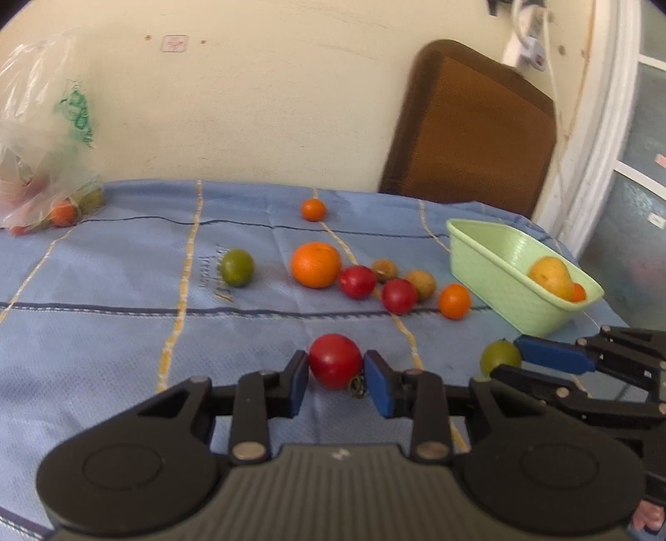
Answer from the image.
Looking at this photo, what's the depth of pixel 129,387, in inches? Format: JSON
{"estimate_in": 5.1}

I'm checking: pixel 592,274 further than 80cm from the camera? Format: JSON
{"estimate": false}

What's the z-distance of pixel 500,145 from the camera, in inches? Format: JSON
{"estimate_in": 17.8}

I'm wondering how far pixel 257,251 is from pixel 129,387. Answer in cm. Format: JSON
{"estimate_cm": 17.6}

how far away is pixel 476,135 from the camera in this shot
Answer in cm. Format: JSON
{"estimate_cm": 42.9}

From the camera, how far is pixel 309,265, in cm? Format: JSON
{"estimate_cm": 23.7}

